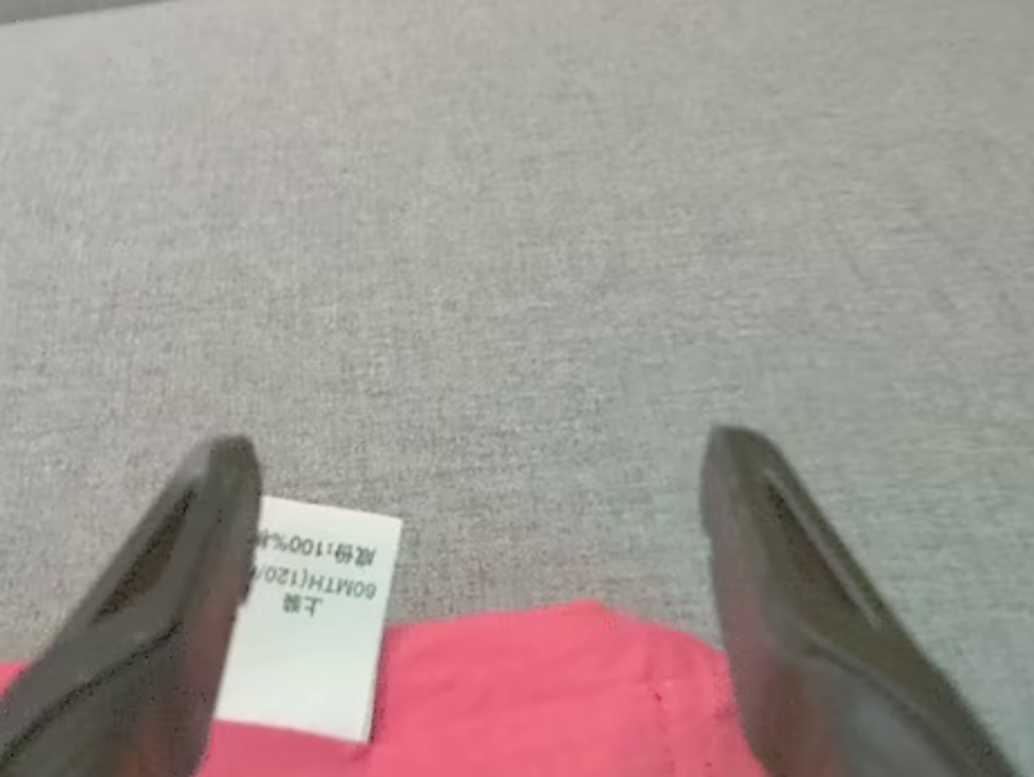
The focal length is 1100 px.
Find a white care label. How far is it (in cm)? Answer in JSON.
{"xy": [307, 614], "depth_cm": 16.7}
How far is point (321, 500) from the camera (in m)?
0.19
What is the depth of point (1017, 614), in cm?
17.1
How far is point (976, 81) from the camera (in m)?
0.27
